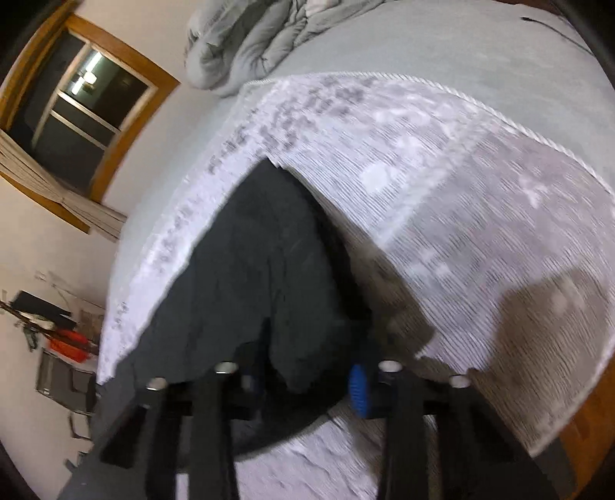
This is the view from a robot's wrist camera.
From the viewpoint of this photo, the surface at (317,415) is 4 in away.
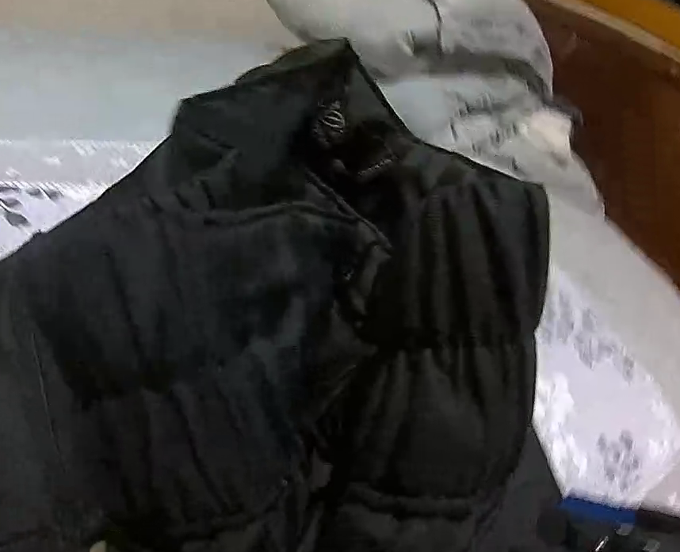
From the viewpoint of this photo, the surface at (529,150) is 47 in away.
